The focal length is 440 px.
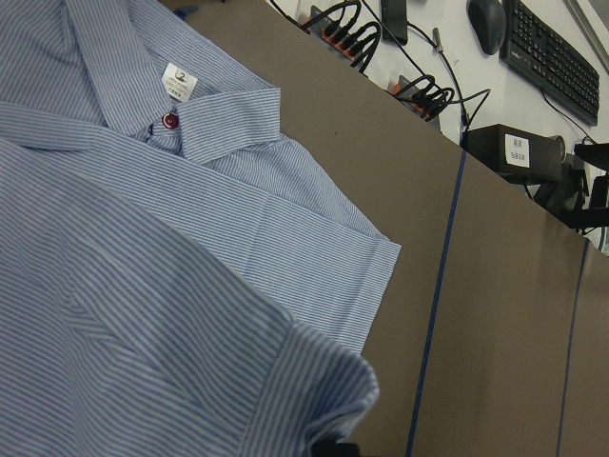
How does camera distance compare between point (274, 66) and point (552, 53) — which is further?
point (552, 53)

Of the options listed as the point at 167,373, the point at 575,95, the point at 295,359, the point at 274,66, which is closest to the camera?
the point at 295,359

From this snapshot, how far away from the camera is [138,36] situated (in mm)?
331

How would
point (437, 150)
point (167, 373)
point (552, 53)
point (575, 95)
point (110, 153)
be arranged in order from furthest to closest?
point (575, 95)
point (552, 53)
point (437, 150)
point (110, 153)
point (167, 373)

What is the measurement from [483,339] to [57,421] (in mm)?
539

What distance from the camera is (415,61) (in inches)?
27.91

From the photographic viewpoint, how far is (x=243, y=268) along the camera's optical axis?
15.37 inches

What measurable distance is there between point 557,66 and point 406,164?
2.228ft

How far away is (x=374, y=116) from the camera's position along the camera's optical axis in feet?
1.65

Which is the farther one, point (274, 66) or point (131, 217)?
point (274, 66)

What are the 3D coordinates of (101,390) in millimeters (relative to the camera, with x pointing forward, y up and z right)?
(212, -77, -98)

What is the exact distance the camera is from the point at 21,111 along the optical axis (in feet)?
0.96

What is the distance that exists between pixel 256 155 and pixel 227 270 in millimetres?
224

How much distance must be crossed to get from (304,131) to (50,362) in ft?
0.96

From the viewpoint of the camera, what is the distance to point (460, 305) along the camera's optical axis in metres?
0.59

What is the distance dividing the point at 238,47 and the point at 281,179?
124 mm

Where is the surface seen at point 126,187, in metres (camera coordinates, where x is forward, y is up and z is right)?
(0.332, 0.033, -0.134)

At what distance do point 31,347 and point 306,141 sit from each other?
292mm

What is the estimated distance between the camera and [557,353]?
76.2 cm

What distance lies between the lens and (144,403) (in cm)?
20.3

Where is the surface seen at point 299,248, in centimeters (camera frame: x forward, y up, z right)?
(42.7, -1.6, -0.6)

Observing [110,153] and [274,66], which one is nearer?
[110,153]

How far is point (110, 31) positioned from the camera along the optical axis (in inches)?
12.53
